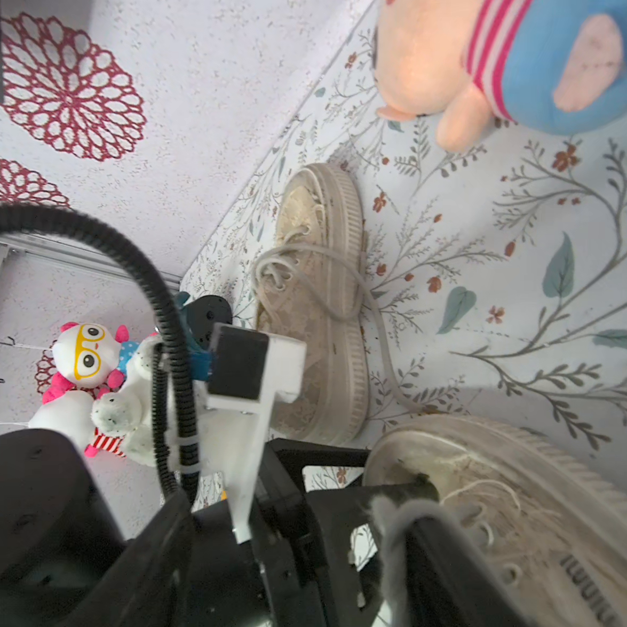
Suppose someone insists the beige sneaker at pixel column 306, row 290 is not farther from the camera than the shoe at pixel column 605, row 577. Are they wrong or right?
wrong

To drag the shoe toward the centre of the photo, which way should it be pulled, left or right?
left

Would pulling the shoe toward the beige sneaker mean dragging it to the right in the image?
no

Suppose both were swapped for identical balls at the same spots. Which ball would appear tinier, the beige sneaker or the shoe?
the beige sneaker

